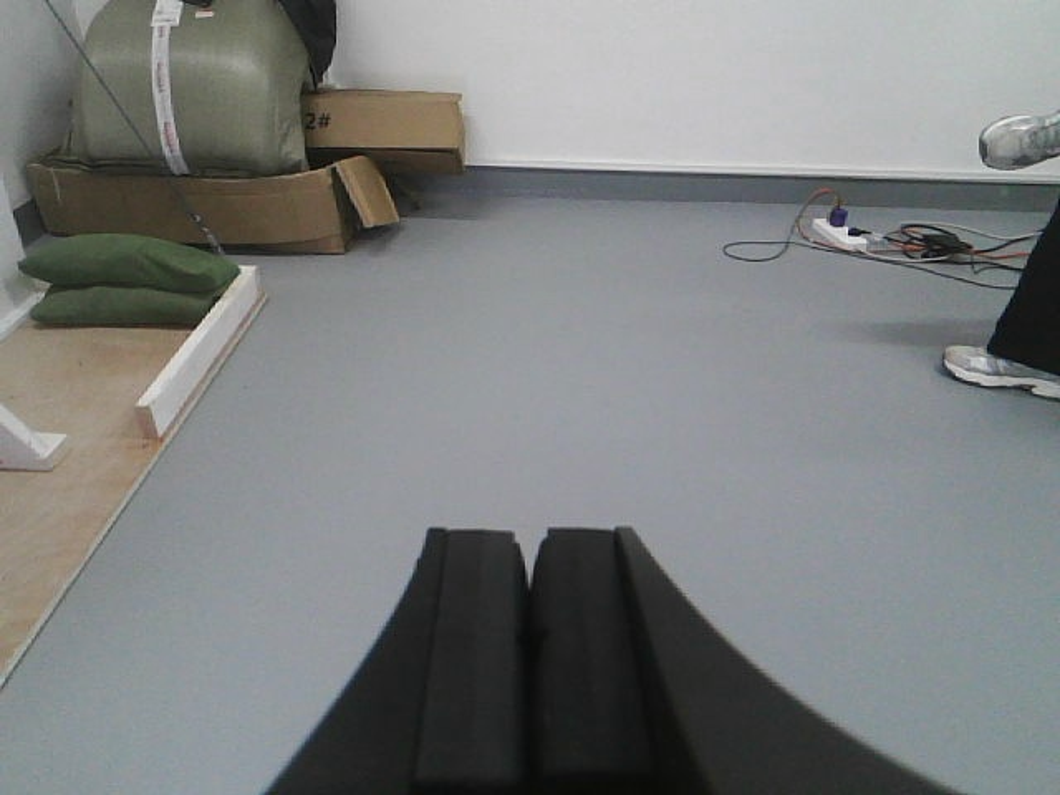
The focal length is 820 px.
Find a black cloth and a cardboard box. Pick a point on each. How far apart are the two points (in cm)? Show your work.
Black cloth: pixel (1024, 338), depth ≈ 183.2 cm
Cardboard box: pixel (409, 131), depth ≈ 253.0 cm
Difference across the image ≈ 160.3 cm
Depth difference = 253.0 − 183.2 = 69.8 cm
Distance = √(difference across the image² + depth difference²) = √(160.3² + 69.8²) = 174.8 cm
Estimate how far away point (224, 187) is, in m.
2.31
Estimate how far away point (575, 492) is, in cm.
153.5
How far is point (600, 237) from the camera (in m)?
2.62
